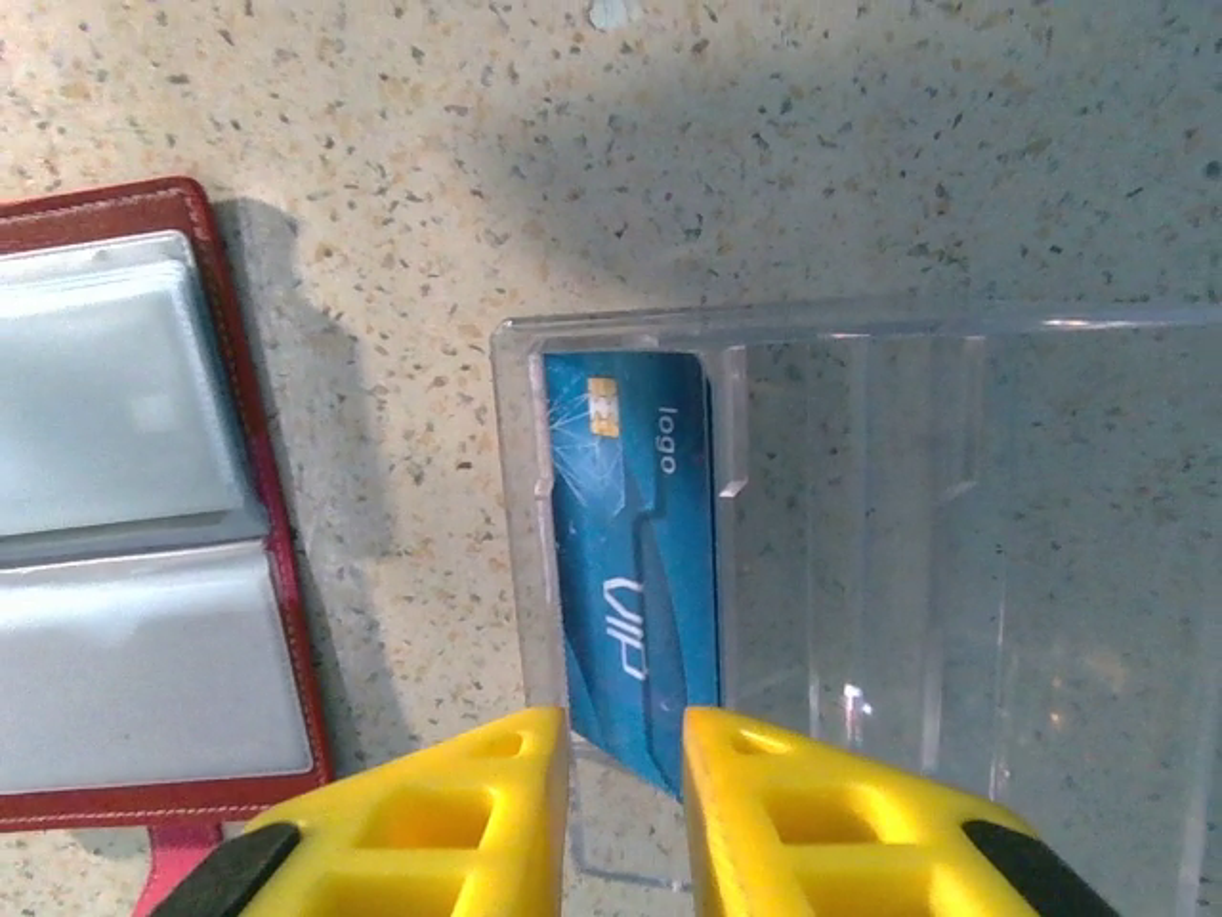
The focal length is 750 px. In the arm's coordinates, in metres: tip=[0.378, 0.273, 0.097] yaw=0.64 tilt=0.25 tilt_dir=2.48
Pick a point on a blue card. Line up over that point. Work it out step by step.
Blue card: pixel (631, 575)
Going straight down, the gripper lands at: (640, 596)
Offset right in the picture ≈ -0.002 m
Offset up in the picture ≈ 0.002 m
Picture right, in the arm's axes = (cos(yaw), sin(yaw)) = (cos(0.64), sin(0.64)) = (0.802, 0.597)
Picture up, in the arm's axes = (-sin(yaw), cos(yaw)) = (-0.597, 0.802)
Move = offset right * picture right + offset up * picture up = -0.002 * (0.802, 0.597) + 0.002 * (-0.597, 0.802) = (-0.003, 0.000) m
Target = tip + move = (0.378, 0.273) + (-0.003, 0.000) = (0.375, 0.273) m
Length of the move = sqrt((-0.003)^2 + 0.000^2) = 0.003 m
Lined up before moving (within 0.02 m)? 0.003 < 0.02, so yes
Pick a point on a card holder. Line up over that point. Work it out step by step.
Card holder: pixel (115, 518)
Going straight down, the gripper lands at: (640, 596)
Offset right in the picture ≈ -0.124 m
Offset up in the picture ≈ 0.005 m
Picture right, in the arm's axes = (cos(yaw), sin(yaw)) = (cos(0.64), sin(0.64)) = (0.802, 0.597)
Picture up, in the arm's axes = (-sin(yaw), cos(yaw)) = (-0.597, 0.802)
Move = offset right * picture right + offset up * picture up = -0.124 * (0.802, 0.597) + 0.005 * (-0.597, 0.802) = (-0.102, -0.070) m
Target = tip + move = (0.378, 0.273) + (-0.102, -0.070) = (0.276, 0.203) m
Length of the move = sqrt((-0.102)^2 + (-0.070)^2) = 0.124 m
Lined up before moving (within 0.02 m)? 0.124 >= 0.02, so no
